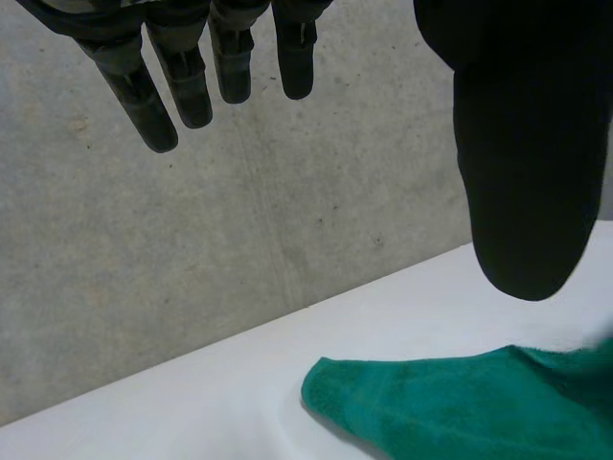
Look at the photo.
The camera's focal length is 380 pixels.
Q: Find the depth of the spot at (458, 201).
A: Its depth is about 84.1 cm.
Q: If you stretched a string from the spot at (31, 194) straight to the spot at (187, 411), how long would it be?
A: Around 39.6 cm.
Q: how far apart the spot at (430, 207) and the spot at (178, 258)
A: Just about 52.7 cm.
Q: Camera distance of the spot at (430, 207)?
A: Around 81.5 cm.
